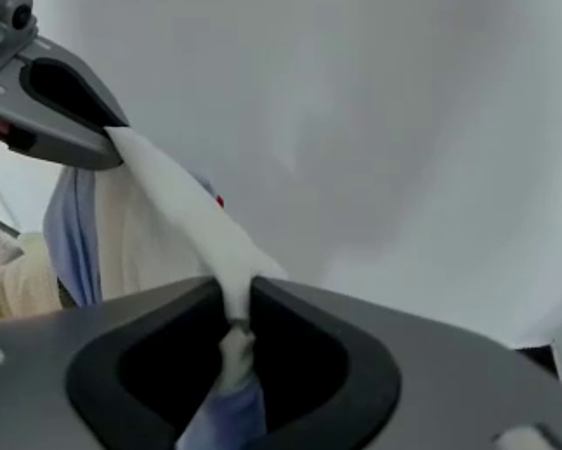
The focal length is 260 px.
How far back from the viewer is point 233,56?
0.697 feet

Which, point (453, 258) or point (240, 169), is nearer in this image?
point (240, 169)

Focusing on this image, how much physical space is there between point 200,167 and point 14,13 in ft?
0.836

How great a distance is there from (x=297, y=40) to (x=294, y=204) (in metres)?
0.194

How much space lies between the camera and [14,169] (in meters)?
0.416

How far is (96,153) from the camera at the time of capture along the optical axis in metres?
0.128

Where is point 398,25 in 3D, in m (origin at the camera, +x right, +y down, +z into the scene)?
(0.108, -0.161, 0.174)

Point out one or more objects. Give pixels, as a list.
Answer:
- fabric (176, 198)

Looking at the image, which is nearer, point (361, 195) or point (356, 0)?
point (356, 0)

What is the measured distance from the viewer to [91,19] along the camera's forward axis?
189mm

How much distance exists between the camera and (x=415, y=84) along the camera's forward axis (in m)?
0.210

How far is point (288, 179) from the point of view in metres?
0.309

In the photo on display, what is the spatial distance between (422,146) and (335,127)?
0.095 m

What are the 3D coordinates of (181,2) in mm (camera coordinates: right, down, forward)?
(-92, -207, 176)

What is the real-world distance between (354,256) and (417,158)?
0.560 feet

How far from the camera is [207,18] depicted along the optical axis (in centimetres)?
18.7

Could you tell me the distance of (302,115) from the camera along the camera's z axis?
0.817 ft
